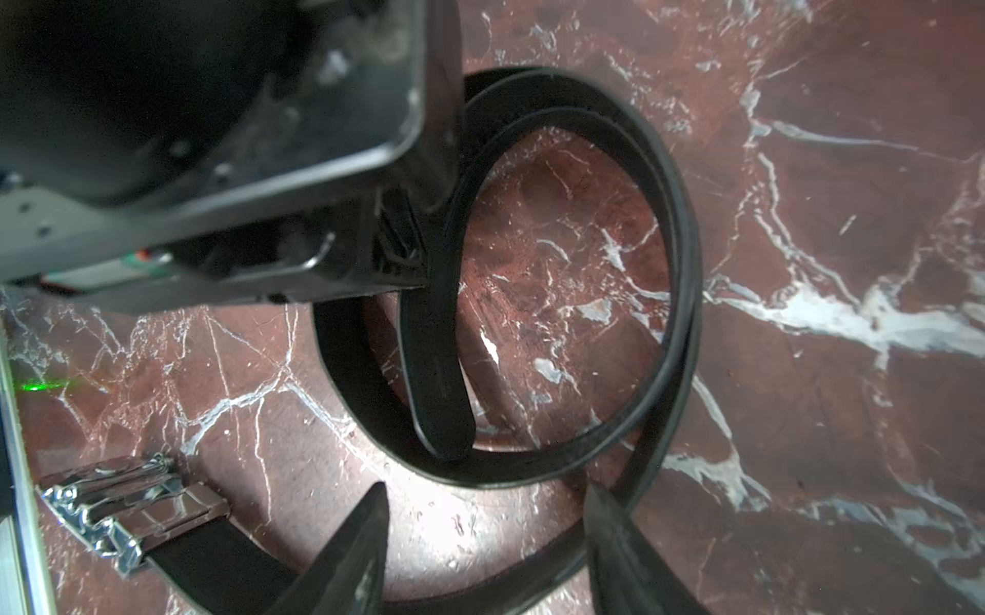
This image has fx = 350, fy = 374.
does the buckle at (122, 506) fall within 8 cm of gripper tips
No.
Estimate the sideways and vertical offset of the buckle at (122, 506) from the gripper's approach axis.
Left by 17.5 cm / down by 6.8 cm.
